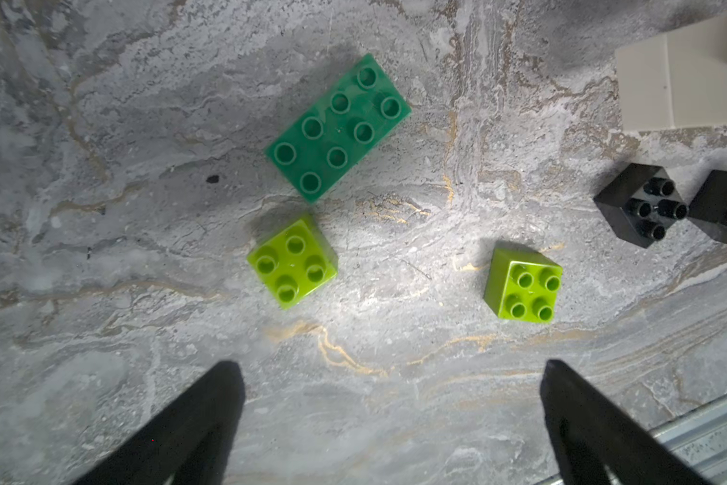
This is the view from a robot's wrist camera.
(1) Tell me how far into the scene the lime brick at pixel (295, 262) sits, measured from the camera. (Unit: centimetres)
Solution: 15.0 centimetres
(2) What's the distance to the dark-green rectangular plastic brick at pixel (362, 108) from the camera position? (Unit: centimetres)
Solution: 14.4 centimetres
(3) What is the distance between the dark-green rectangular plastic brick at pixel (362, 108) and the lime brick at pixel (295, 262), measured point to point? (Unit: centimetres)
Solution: 7.2 centimetres
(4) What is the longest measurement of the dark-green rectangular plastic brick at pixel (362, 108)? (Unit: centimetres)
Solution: 6.0 centimetres
